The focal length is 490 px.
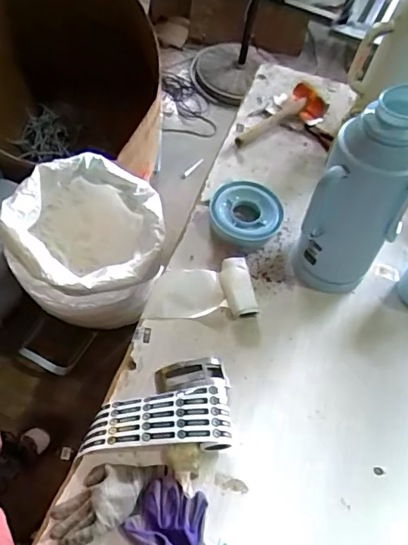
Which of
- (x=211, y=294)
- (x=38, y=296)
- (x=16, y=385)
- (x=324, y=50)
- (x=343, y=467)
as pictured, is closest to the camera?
(x=343, y=467)

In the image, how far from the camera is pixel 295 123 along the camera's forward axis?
124.3cm

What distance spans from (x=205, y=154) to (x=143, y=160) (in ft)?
1.991

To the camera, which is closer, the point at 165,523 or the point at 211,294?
the point at 165,523

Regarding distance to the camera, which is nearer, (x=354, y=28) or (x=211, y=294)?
(x=211, y=294)

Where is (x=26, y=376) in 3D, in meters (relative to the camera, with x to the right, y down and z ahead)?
(-0.497, 0.289, 1.311)

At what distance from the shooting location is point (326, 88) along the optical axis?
1.306 m

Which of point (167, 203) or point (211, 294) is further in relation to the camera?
point (167, 203)

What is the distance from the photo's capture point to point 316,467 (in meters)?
0.816

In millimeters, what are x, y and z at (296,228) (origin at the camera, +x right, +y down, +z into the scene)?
(199, -91, 1093)

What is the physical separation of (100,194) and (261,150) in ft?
1.315

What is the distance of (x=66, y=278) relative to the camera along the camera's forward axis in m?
1.064

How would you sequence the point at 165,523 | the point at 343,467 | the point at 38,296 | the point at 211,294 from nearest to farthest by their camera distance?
the point at 165,523 → the point at 343,467 → the point at 211,294 → the point at 38,296

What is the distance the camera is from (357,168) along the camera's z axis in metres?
0.798

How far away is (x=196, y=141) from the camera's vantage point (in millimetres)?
2042

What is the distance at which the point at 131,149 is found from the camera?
1356 mm

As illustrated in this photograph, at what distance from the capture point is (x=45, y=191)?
1.187 m

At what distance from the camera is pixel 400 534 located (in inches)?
30.06

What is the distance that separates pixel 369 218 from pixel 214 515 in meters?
0.561

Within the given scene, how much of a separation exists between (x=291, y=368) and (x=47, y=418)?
720 millimetres

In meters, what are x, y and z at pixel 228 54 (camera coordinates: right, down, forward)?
(0.102, -0.941, 2.278)

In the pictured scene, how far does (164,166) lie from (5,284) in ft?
2.791

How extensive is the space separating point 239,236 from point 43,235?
0.487m
